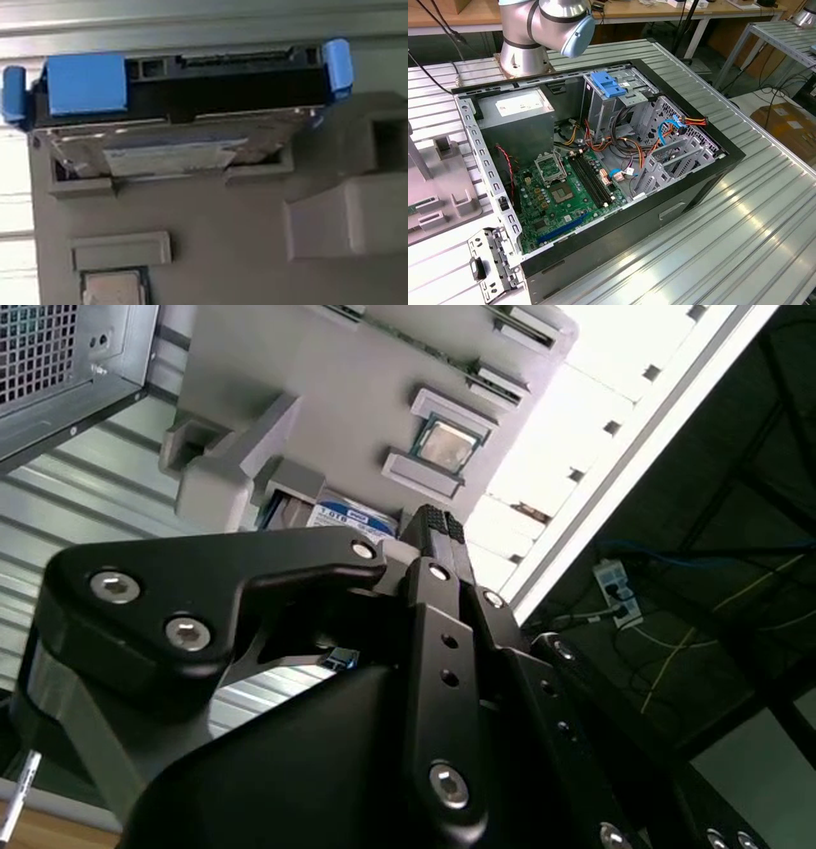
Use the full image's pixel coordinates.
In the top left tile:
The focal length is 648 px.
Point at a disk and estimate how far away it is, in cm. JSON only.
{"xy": [176, 121], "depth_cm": 22.0}
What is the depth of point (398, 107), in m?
0.37
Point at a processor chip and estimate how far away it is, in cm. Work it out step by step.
Pixel: (111, 301)
Opposite edges: (82, 301), (146, 301)
Size in the image = 146 − 82 = 64 px
Actual size ≈ 3.5 cm
Depth = focal length × actual size ÷ size in the image = 648 × 3.5 ÷ 64 = 35.4 cm
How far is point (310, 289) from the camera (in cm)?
36.6
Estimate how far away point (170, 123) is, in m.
0.22
